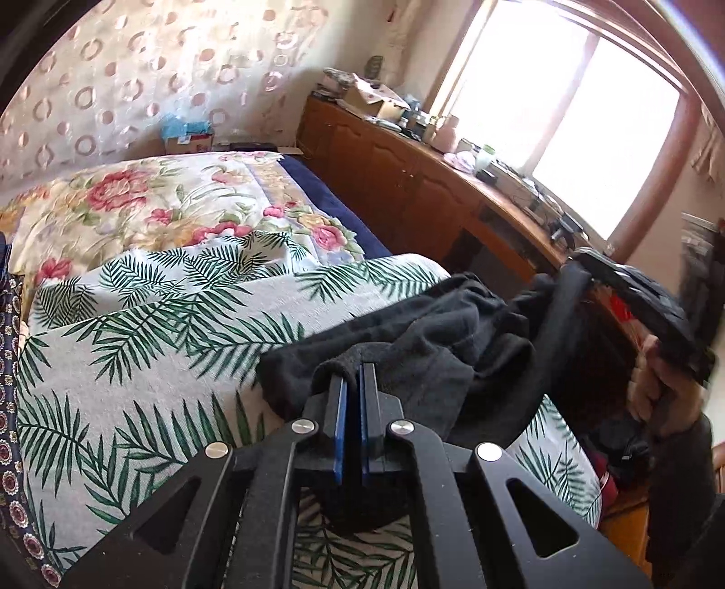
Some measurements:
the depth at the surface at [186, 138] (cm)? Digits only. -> 114.2
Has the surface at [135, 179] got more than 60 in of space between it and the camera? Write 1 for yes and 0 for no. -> 0
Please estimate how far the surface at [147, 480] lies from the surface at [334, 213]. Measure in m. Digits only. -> 0.945
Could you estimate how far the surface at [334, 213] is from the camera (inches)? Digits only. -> 37.4
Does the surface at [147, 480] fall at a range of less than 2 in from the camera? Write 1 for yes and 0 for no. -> 0
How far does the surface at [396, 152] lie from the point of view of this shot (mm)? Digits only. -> 1273
